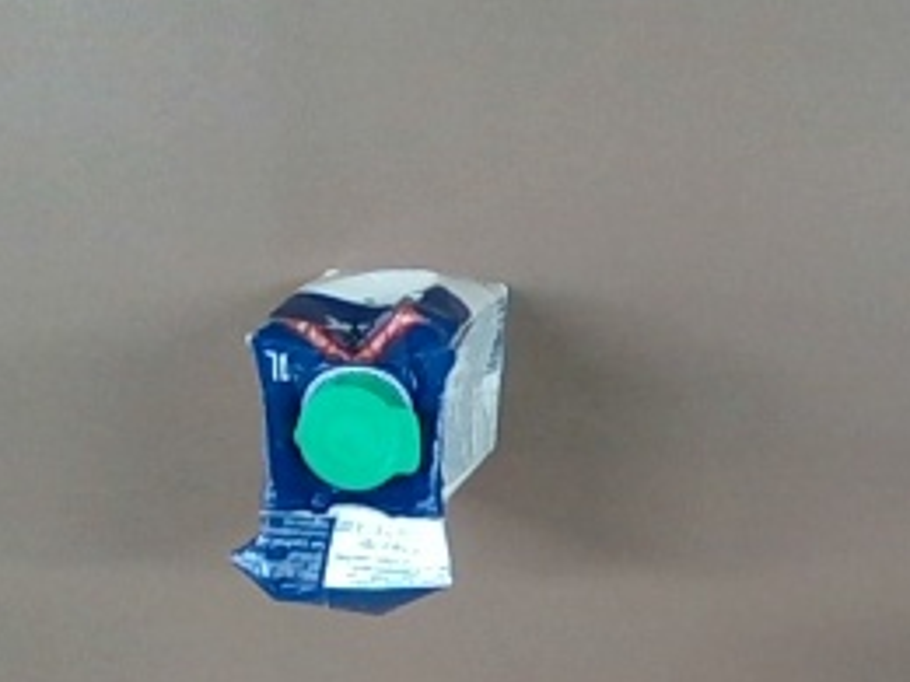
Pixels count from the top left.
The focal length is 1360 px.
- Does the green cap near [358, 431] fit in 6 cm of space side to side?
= Yes
